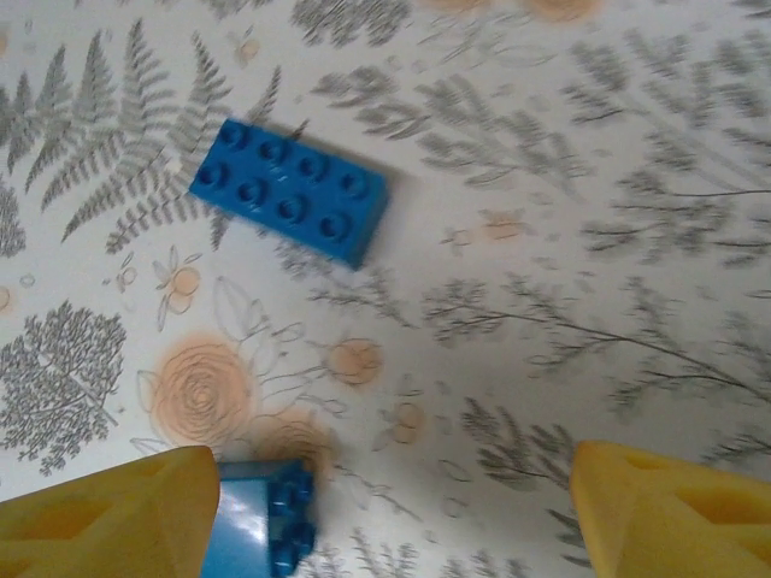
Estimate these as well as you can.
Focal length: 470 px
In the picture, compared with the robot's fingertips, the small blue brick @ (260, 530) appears lower.
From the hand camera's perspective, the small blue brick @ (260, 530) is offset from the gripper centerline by 0.04 m down.
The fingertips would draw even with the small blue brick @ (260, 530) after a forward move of 0.02 m.
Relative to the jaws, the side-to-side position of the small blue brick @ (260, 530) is 0.04 m left.
